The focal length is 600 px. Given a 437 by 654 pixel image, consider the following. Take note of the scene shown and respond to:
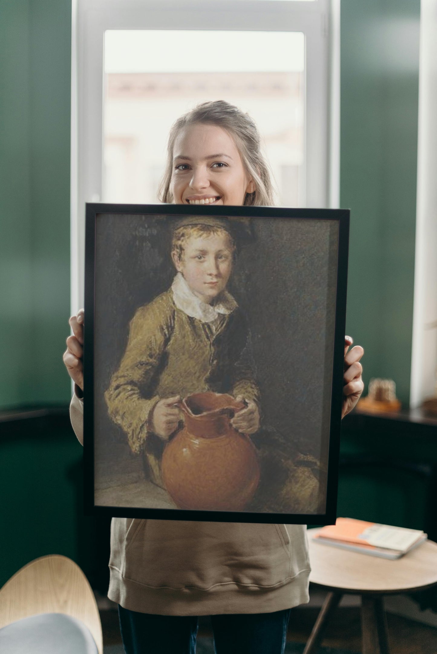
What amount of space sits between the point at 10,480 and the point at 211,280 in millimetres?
1764

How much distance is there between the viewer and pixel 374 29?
2404 mm

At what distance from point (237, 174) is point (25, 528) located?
1.87 metres

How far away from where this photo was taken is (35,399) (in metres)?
2.46

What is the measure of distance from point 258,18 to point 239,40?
0.36ft

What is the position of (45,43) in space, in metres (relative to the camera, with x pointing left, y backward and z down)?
(0.69, -2.37, -1.13)

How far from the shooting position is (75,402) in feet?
3.32

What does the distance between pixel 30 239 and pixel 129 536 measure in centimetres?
170

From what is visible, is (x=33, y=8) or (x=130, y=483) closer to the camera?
(x=130, y=483)

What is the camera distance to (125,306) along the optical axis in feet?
2.86

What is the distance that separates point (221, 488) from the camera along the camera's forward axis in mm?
889

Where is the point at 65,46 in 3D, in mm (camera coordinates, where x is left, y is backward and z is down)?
(605, -2367, -1110)

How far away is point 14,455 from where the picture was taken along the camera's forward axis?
7.57 ft

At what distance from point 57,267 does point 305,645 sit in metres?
1.75

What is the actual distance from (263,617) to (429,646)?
1.56 m

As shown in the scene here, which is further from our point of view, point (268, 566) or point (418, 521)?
point (418, 521)

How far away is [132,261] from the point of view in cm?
87

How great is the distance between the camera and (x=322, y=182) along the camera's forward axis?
98.5 inches

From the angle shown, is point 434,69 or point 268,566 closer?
point 268,566

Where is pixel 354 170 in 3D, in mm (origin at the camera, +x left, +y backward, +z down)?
(-556, -2449, -640)

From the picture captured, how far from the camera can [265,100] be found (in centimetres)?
251
